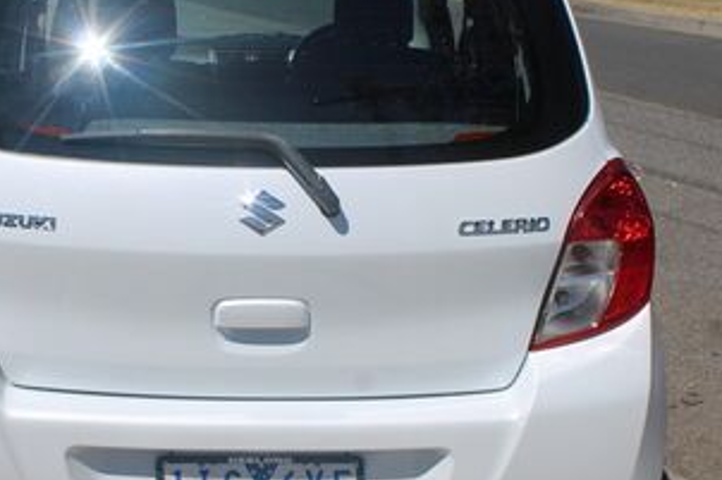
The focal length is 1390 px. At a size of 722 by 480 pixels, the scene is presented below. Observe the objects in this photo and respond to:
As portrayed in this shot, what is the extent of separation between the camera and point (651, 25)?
17.5 meters

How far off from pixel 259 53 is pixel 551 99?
932 millimetres

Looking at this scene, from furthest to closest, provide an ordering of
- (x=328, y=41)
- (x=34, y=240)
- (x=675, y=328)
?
(x=675, y=328)
(x=328, y=41)
(x=34, y=240)

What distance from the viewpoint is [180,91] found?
2.98m

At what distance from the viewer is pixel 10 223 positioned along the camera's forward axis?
2.77 meters

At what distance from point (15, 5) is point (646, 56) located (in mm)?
11877

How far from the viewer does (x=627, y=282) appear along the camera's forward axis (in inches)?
120

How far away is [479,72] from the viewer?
321 centimetres

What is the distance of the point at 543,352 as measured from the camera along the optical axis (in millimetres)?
2957

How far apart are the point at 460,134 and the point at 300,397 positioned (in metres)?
0.65

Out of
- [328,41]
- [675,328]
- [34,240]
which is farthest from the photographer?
[675,328]

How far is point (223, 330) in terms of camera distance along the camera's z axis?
2.82m

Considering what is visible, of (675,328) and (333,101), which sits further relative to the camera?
(675,328)

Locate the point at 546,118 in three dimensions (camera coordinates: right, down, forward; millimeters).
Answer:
(403, -266, 3075)

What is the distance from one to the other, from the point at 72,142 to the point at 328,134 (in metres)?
0.53

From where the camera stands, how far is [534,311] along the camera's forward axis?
2.94 m

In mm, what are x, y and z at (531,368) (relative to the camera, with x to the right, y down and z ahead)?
(355, 270, 2937)

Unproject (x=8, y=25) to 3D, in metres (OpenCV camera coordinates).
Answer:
(-0.80, -0.49, 3.12)

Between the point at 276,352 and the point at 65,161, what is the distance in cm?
58

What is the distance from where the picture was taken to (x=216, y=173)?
2788 millimetres

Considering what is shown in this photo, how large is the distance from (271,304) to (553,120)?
764 millimetres

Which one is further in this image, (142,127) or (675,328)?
(675,328)

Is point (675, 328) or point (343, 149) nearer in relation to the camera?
point (343, 149)
